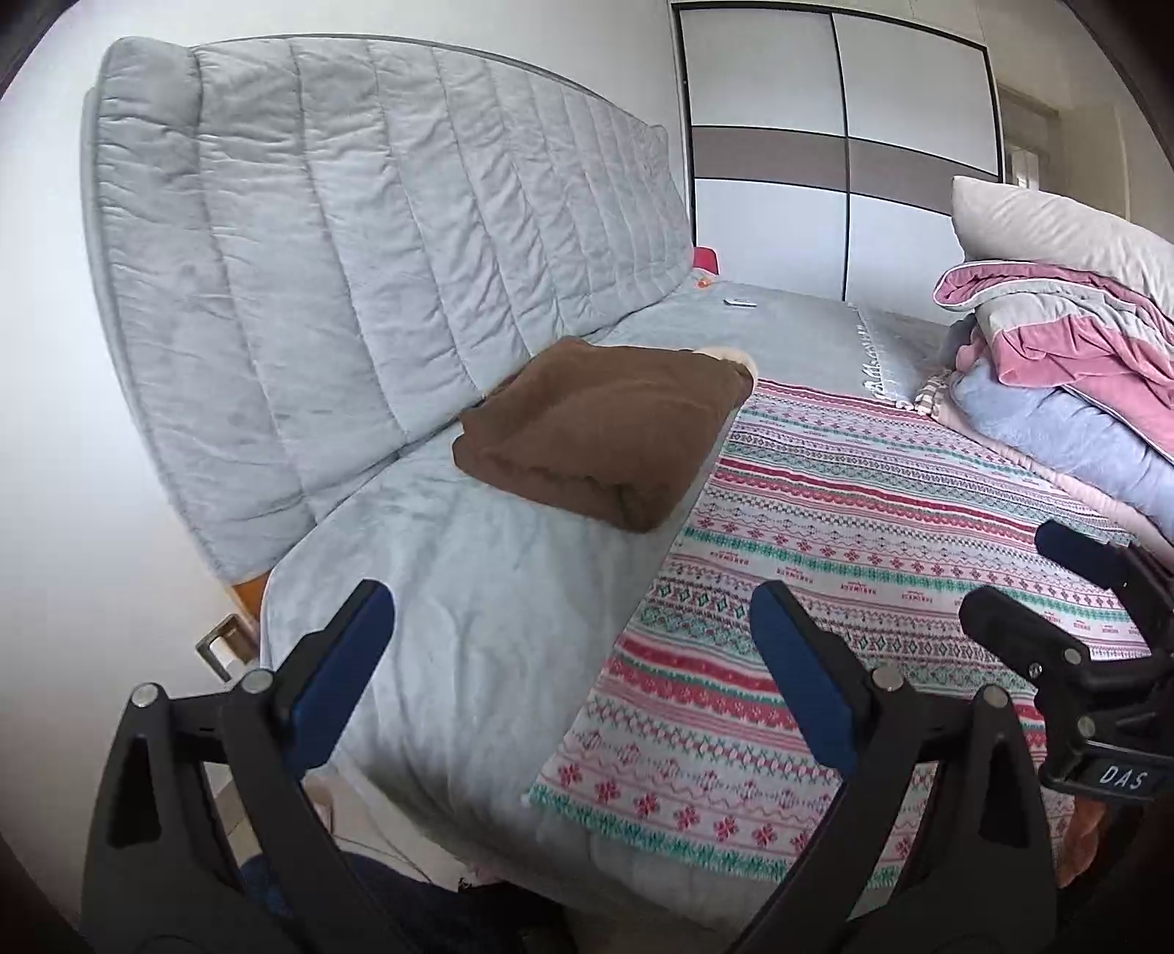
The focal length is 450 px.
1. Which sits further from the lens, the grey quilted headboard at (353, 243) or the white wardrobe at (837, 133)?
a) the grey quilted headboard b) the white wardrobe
b
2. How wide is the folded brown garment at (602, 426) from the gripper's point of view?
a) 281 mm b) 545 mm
a
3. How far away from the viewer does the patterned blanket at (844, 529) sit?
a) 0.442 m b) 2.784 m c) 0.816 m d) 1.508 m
a
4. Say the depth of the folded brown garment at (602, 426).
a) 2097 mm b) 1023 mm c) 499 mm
c
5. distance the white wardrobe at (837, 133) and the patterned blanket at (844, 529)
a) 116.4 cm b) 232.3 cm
b
